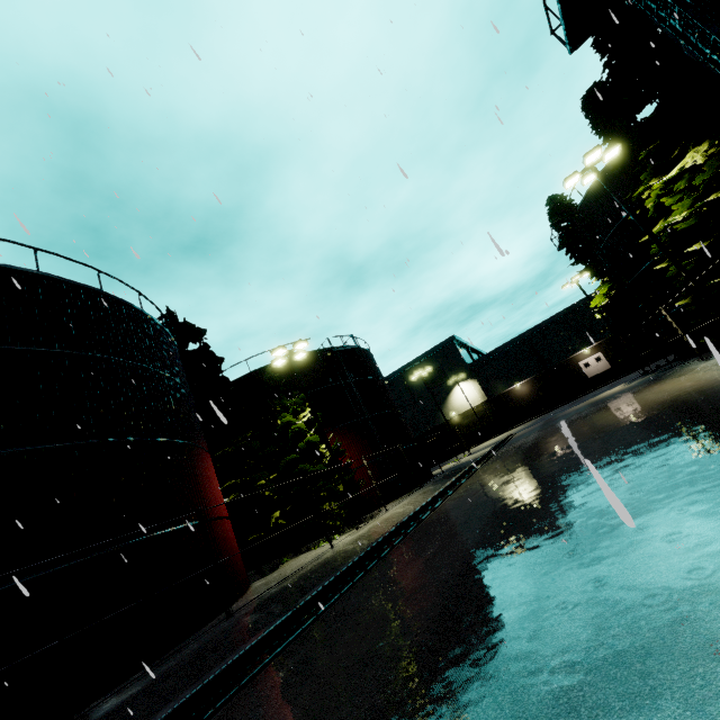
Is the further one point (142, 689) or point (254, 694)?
point (142, 689)

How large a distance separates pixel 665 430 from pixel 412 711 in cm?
818

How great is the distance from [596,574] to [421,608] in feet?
7.43

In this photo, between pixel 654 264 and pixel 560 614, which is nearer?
pixel 560 614

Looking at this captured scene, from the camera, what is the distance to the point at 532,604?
11.5 feet

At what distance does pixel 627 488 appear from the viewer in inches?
214

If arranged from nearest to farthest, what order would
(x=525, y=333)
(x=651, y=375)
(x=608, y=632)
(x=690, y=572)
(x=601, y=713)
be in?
(x=601, y=713), (x=608, y=632), (x=690, y=572), (x=651, y=375), (x=525, y=333)

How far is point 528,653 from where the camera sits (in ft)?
9.36

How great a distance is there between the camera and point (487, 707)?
8.20 feet

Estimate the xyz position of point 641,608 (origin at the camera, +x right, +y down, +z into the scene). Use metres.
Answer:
(2.14, 1.89, 2.74)

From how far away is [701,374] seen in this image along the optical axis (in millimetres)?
14117

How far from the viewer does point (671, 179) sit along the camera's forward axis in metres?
14.7

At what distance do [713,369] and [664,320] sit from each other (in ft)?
39.3

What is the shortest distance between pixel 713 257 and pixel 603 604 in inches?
807

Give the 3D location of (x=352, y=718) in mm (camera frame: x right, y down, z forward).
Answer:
(-63, 3093, 3107)

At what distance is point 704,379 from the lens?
484 inches

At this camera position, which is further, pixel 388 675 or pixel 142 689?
pixel 142 689

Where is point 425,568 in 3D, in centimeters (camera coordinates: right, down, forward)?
(116, 367, 633)

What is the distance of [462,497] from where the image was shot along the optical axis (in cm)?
1220

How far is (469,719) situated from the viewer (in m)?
2.47

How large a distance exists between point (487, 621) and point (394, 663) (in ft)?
3.44

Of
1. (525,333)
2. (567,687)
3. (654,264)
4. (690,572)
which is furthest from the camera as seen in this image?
(525,333)

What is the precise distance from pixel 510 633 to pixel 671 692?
1.44 meters
